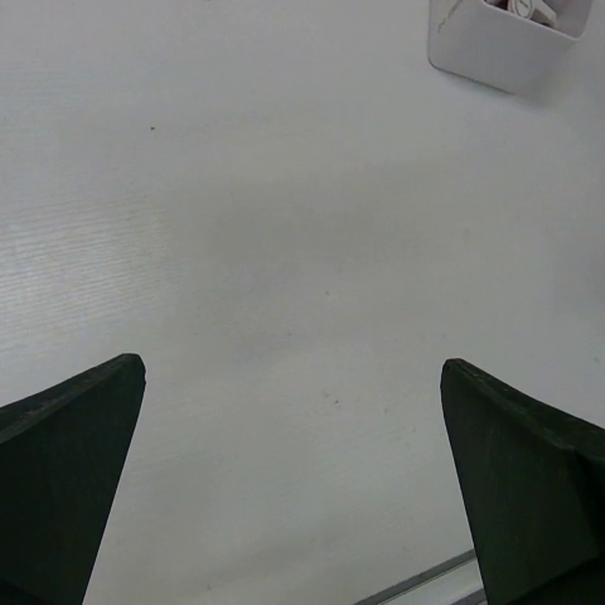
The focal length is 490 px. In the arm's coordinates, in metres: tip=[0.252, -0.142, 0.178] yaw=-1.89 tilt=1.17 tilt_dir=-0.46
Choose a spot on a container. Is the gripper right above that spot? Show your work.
Container: pixel (495, 44)
Going straight down, the gripper lands at: (213, 404)
Error right in the picture: about 0.192 m
Error up in the picture: about 0.275 m
Picture right, in the arm's axes = (cos(yaw), sin(yaw)) = (cos(-1.89), sin(-1.89)) = (-0.314, -0.949)
Picture up, in the arm's axes = (-sin(yaw), cos(yaw)) = (0.949, -0.314)
Move = error right * picture right + error up * picture up = 0.192 * (-0.314, -0.949) + 0.275 * (0.949, -0.314) = (0.201, -0.269) m
New position = tip + move = (0.252, -0.142) + (0.201, -0.269) = (0.453, -0.411) m
Distance to move = sqrt(0.201^2 + (-0.269)^2) = 0.336 m
Lined up (within 0.02 m)? 0.336 >= 0.02, so no
